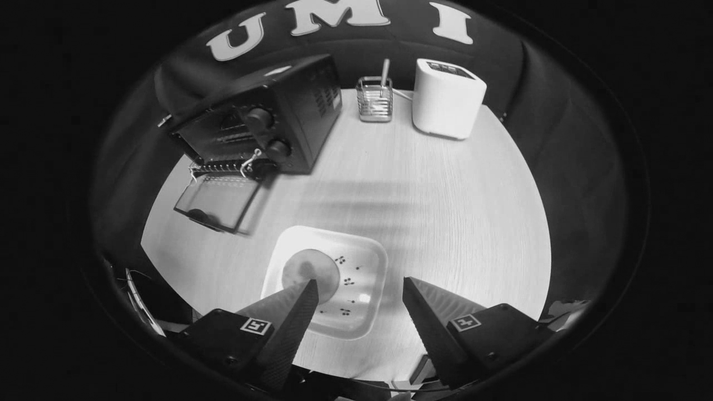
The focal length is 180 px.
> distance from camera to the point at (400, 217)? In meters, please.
0.253
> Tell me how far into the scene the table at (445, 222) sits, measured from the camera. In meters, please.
0.242
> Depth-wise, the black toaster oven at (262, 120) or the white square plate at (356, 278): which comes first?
black toaster oven
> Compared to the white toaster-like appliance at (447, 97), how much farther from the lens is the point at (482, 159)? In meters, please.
0.071
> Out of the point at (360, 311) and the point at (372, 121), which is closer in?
point at (360, 311)
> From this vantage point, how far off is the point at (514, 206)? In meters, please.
0.239
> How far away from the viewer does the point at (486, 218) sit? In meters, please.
0.237
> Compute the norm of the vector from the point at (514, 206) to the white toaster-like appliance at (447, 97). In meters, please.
0.244
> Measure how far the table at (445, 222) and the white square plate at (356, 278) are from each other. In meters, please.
0.152
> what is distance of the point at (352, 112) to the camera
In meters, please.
0.390
